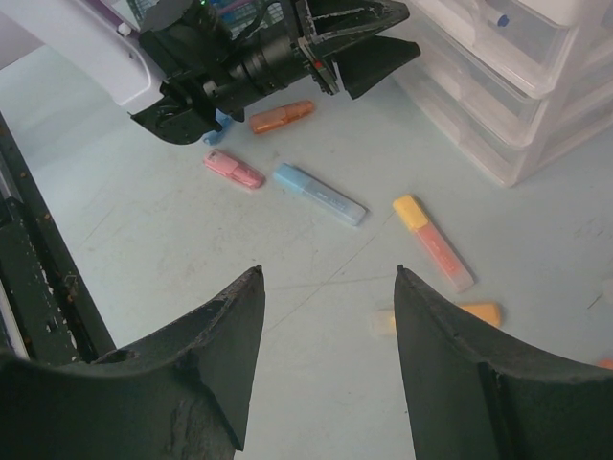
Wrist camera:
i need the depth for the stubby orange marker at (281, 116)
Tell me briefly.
About 52.5 centimetres.

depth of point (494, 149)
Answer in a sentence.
It's 43.5 centimetres away.

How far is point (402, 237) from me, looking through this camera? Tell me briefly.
Close to 42.9 centimetres.

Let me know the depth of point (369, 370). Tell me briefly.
Close to 37.5 centimetres.

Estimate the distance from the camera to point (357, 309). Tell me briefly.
Somewhere near 40.4 centimetres.

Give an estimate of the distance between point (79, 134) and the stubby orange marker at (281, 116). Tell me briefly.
roughly 30.6 centimetres

